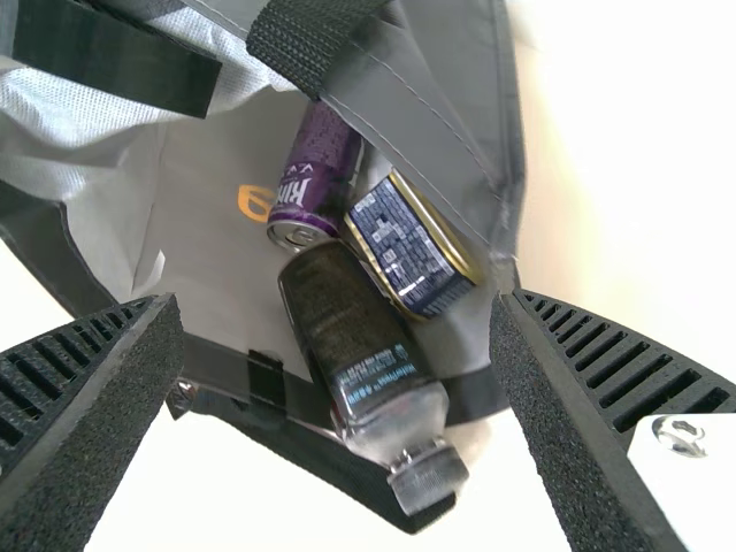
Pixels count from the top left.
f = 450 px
Which of the two, pixel (445,355) or pixel (184,18), is further from the camera?

Pixel (445,355).

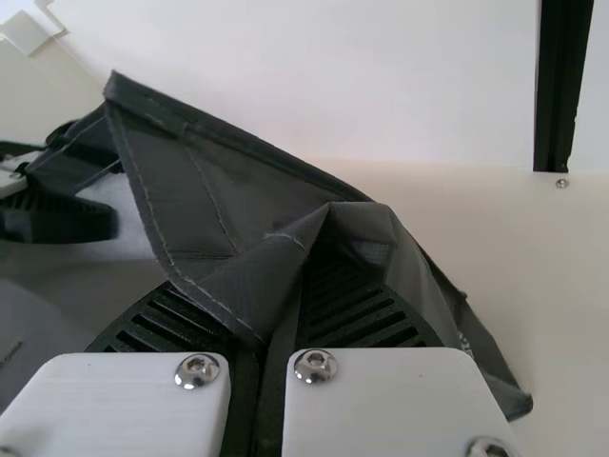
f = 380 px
Which of the two, pixel (489,249) or pixel (40,106), is further from the camera?

Pixel (40,106).

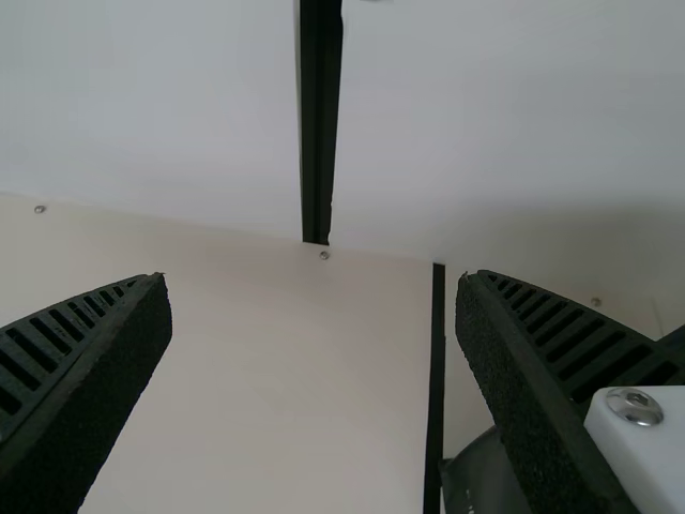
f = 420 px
Which of the two, pixel (91,310) or pixel (475,50), is further from the camera?

Pixel (475,50).

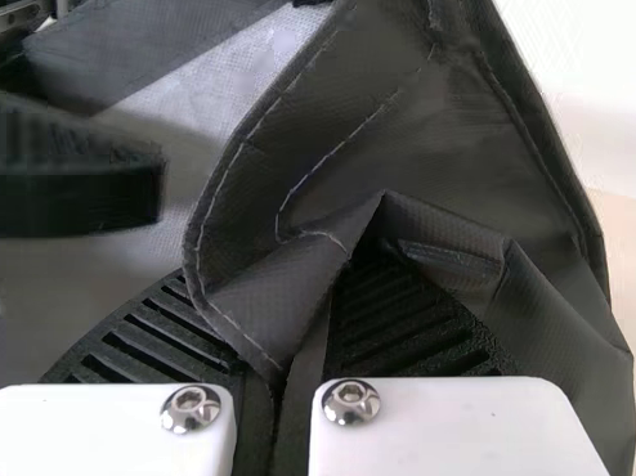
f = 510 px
Which of the two, pixel (268,375) or pixel (543,70), is further from the camera?

Pixel (543,70).

